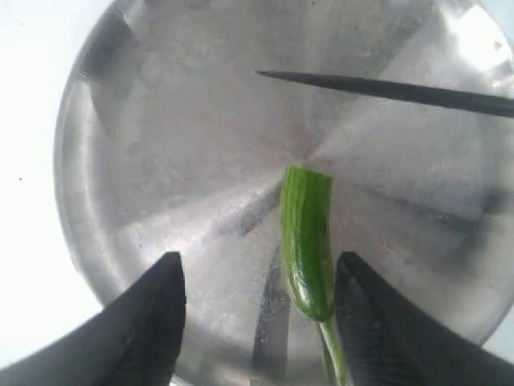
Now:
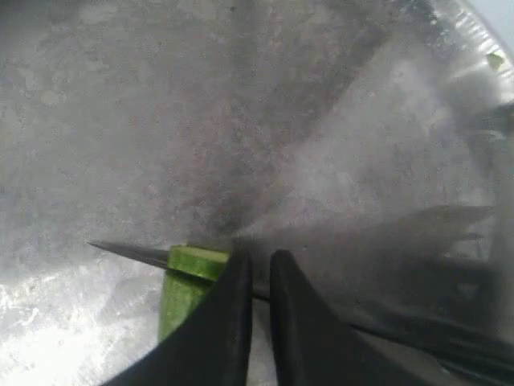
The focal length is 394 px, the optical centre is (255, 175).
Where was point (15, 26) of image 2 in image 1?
[168, 13]
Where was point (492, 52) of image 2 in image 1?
[496, 40]
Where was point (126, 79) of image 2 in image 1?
[239, 52]
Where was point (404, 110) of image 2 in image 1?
[431, 80]
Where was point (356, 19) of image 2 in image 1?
[399, 15]
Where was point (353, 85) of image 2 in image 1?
[396, 61]
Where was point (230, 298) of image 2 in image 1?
on the gripper
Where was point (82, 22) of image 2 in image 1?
[210, 12]
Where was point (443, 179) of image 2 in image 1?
[456, 129]
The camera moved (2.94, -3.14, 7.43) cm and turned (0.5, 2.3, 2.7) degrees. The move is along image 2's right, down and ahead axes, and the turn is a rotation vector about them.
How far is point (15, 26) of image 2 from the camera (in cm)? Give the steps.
Match in image 1: (168, 13)
Lens distortion: small
Without the rotation = (168, 13) rotated by (-0.5, -2.3, -2.7) degrees = (144, 20)
Parallax in x = 144 − 15 = 129 px
Pixels from centre = 144 − 255 = -111 px
Depth = (focal length × move right − pixels from centre × move ahead) ÷ parallax = (394 × 2.94 − (-111) × 7.43) ÷ 129 = (1158.36 − (-824.73)) ÷ 129 = 1983.09 ÷ 129 = 15.4 cm
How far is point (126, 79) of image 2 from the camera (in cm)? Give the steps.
Match in image 1: (239, 52)
Lens distortion: small
Without the rotation = (239, 52) rotated by (-0.5, -2.3, -2.7) degrees = (217, 57)
Parallax in x = 217 − 126 = 91 px
Pixels from centre = 217 − 255 = -38 px
Depth = (focal length × move right − pixels from centre × move ahead) ÷ parallax = (394 × 2.94 − (-38) × 7.43) ÷ 91 = (1158.36 − (-282.34)) ÷ 91 = 1440.7 ÷ 91 = 15.8 cm
